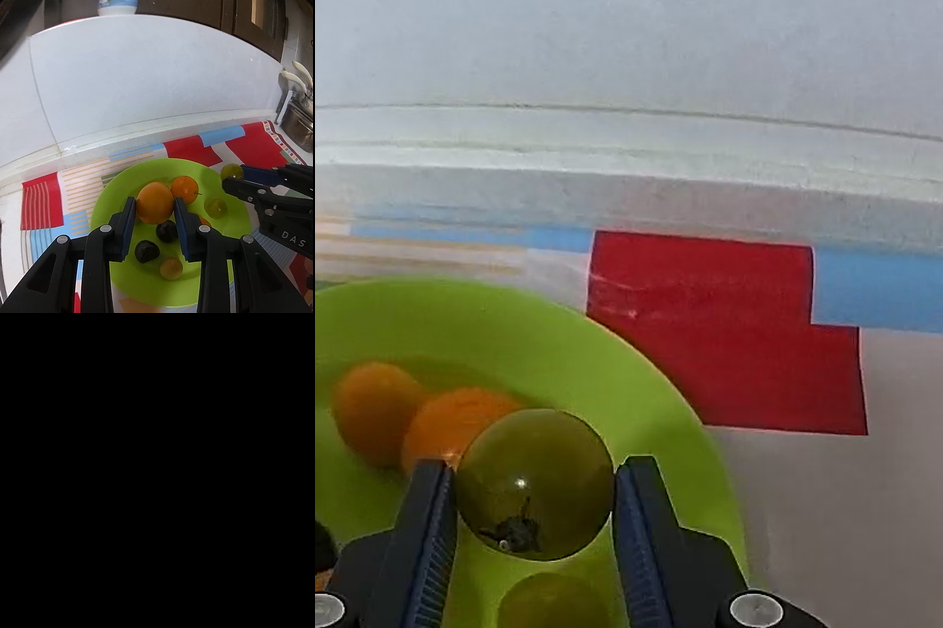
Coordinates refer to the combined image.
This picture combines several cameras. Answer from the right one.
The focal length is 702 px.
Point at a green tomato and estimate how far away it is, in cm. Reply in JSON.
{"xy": [535, 494], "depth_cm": 10.9}
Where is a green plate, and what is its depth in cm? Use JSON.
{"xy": [637, 407], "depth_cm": 21.0}
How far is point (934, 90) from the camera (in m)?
0.219
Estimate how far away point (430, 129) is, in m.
0.280
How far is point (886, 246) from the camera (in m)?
0.250
